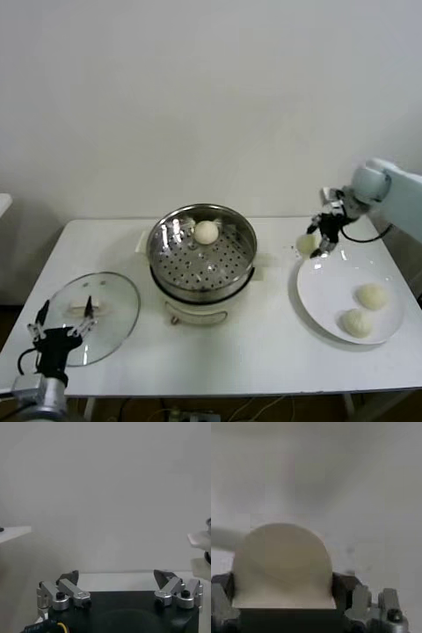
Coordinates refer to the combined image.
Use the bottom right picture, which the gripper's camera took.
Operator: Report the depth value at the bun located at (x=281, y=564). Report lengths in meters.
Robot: 0.205
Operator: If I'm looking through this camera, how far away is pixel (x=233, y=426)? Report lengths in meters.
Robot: 0.400
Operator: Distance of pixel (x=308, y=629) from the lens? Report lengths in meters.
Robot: 0.155
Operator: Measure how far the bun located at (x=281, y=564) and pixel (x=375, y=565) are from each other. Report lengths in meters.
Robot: 0.263
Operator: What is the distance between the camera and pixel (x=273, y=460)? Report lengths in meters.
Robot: 0.414
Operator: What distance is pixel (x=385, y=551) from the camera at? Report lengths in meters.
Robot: 0.452
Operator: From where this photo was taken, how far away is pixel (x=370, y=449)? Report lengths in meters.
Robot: 0.464
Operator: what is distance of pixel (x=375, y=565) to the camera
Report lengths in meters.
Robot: 0.445
